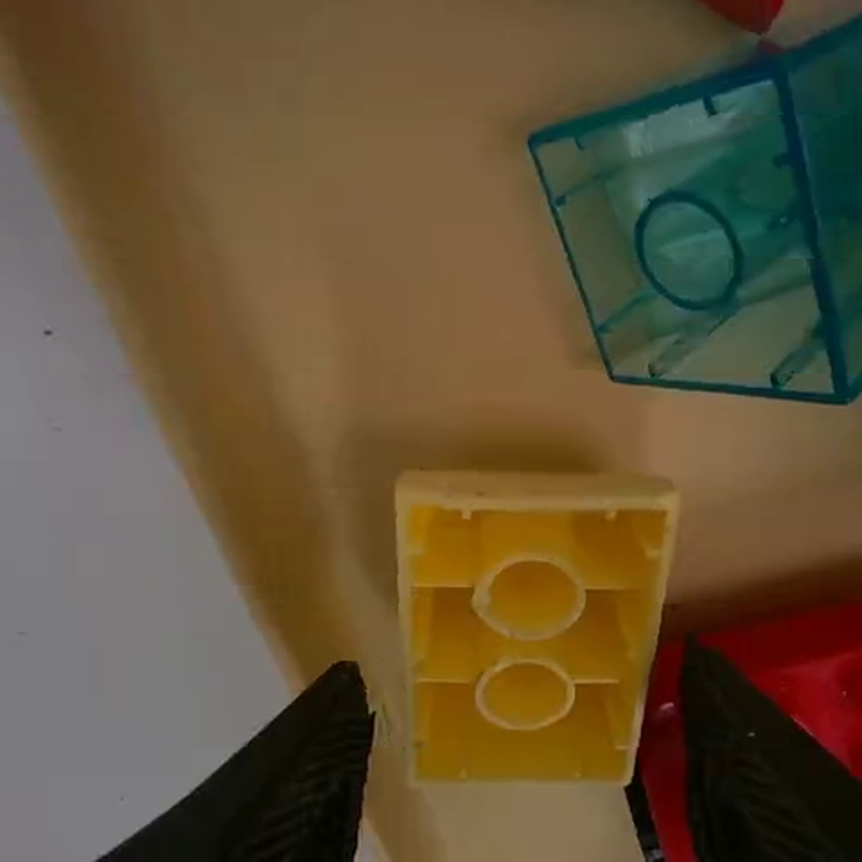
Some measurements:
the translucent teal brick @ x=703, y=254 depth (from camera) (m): 0.074
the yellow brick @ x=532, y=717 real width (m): 0.032
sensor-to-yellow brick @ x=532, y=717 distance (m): 0.092
